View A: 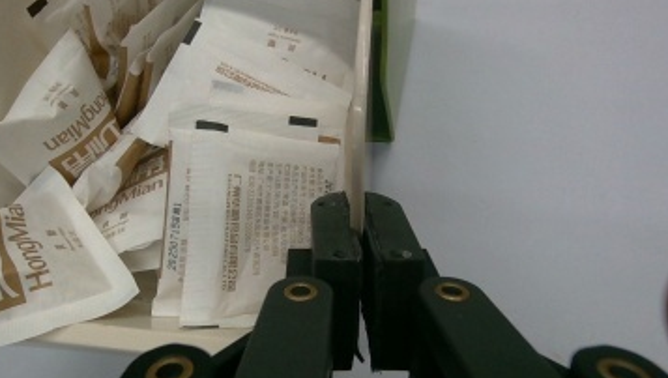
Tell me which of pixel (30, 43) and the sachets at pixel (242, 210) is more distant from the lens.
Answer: pixel (30, 43)
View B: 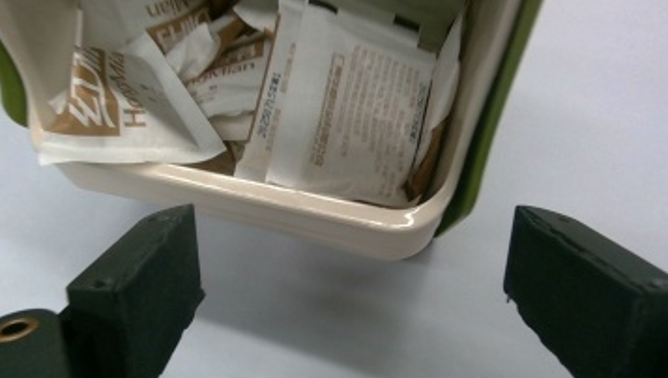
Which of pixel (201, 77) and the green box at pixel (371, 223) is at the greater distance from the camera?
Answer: pixel (201, 77)
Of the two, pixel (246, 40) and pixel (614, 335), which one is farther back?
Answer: pixel (246, 40)
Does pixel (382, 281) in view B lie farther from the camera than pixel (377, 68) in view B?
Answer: yes
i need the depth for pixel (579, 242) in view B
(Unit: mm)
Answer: roughly 78 mm
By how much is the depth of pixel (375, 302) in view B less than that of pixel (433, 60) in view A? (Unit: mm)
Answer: 99 mm
